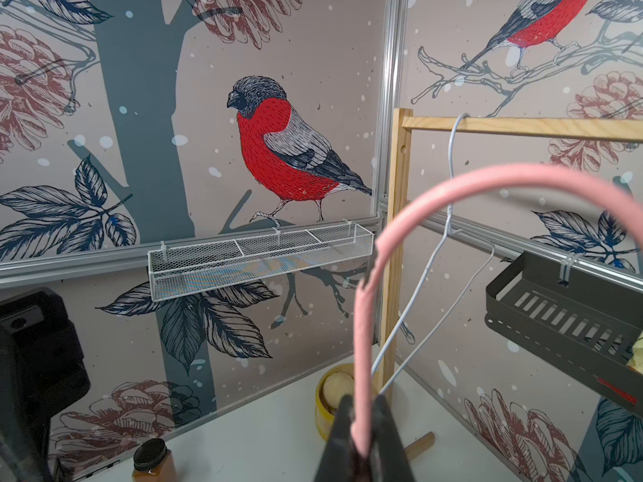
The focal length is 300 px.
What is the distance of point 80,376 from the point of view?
21.3 centimetres

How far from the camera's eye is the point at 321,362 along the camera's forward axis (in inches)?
35.27

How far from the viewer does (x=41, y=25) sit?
1.513ft

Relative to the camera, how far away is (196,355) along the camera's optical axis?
70.8cm

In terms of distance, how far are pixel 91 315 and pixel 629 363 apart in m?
0.807

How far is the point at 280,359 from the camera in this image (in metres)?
0.822

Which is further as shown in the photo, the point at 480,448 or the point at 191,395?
the point at 191,395

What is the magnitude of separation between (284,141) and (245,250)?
0.763 feet

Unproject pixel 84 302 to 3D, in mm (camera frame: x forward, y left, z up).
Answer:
(580, 407, -99)

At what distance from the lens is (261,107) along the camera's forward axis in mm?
622

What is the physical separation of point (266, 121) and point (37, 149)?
34.8 centimetres

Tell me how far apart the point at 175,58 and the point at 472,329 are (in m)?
0.766

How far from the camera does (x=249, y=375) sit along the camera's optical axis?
0.790 meters

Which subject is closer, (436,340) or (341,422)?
(341,422)

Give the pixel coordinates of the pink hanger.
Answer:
(363,344)

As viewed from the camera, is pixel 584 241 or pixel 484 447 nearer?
pixel 584 241

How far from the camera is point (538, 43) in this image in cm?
44.8

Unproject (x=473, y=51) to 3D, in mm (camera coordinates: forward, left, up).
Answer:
(543, -296, 342)
